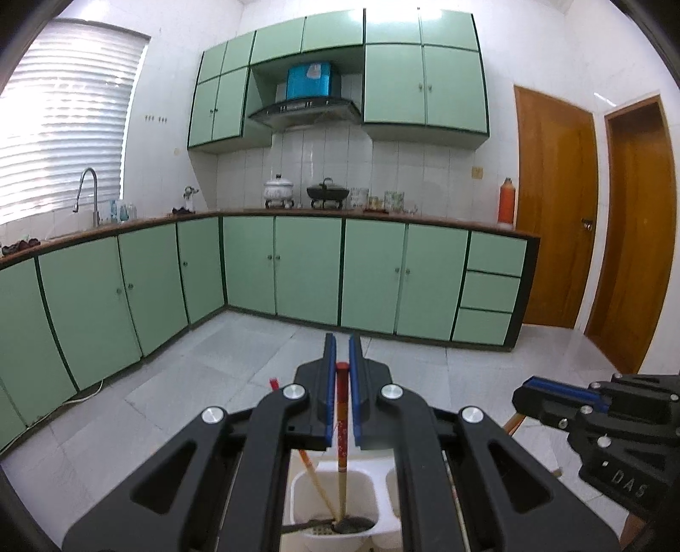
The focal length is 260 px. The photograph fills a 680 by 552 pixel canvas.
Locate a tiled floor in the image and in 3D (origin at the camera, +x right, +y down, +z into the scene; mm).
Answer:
(238, 365), at (-558, 472, 1285)

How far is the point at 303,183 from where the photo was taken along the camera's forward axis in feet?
6.80

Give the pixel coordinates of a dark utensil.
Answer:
(353, 525)

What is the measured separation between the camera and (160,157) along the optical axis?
1544 millimetres

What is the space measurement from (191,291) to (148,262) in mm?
443

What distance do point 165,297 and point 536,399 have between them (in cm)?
167.5

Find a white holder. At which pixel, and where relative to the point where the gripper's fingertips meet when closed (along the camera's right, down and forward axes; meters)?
[298, 488], offset (-0.037, 0.145, 0.037)

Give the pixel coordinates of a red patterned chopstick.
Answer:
(341, 408)

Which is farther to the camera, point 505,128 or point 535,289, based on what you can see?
point 535,289

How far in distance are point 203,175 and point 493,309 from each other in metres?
2.60

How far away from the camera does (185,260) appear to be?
1.46 m

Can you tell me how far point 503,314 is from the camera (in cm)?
138.0

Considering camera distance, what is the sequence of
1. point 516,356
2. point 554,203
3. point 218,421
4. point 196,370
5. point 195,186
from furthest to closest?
point 195,186 > point 554,203 > point 516,356 > point 196,370 > point 218,421

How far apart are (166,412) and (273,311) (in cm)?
109.0

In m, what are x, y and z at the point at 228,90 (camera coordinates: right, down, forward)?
(-0.914, -1.514, 1.552)

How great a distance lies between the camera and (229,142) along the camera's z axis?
181.6 centimetres

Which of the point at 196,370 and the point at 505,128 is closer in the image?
the point at 196,370

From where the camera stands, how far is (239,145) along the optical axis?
1934 mm

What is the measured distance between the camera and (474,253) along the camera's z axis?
4.406 ft

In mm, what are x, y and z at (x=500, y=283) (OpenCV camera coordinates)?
(936, 28, 1341)

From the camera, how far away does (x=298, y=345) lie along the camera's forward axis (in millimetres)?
1552
